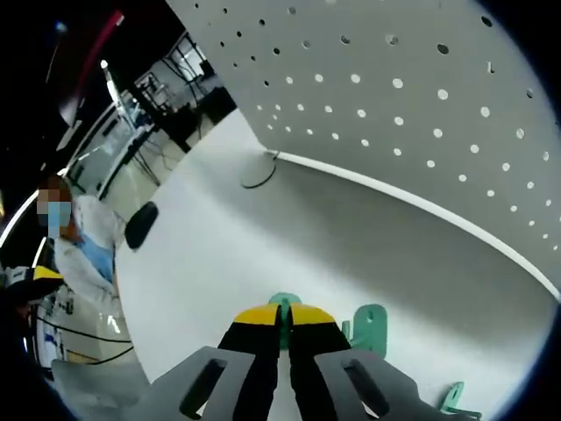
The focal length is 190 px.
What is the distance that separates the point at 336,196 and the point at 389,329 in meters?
0.12

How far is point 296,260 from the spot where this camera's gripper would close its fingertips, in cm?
3.0

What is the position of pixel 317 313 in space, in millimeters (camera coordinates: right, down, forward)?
(18, 52, 89)

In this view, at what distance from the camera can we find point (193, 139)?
2640mm

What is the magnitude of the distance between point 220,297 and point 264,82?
196 mm

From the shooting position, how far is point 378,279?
0.12m

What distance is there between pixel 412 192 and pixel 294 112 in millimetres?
119

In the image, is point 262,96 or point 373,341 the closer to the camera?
point 373,341

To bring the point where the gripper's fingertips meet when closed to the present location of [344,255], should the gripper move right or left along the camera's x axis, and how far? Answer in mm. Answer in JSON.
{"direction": "right", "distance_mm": 36}

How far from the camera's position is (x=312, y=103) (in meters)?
0.12

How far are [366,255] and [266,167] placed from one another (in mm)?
154

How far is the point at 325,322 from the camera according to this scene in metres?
0.08

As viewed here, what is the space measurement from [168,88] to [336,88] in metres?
4.94

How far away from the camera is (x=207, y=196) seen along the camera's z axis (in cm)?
24.6

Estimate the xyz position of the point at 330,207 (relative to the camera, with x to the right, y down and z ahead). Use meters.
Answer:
(0.042, -0.009, 0.164)

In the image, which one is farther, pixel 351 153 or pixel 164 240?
pixel 164 240

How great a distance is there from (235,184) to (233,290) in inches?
5.29

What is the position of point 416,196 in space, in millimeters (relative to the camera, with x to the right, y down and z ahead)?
(115, -18, 131)

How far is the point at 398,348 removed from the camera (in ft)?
0.28

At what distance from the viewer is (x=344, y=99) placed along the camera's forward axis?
0.325 feet

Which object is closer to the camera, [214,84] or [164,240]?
[164,240]

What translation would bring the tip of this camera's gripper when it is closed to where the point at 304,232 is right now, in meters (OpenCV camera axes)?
(0.007, -0.042, 0.033)

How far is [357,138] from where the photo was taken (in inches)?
4.81

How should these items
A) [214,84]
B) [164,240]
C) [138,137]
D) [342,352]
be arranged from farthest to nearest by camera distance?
[214,84] → [138,137] → [164,240] → [342,352]

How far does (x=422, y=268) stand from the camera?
0.11 meters

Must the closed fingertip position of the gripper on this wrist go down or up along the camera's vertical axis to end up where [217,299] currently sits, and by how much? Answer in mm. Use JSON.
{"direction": "down", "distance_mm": 23}

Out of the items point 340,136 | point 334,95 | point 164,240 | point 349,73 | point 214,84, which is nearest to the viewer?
point 349,73
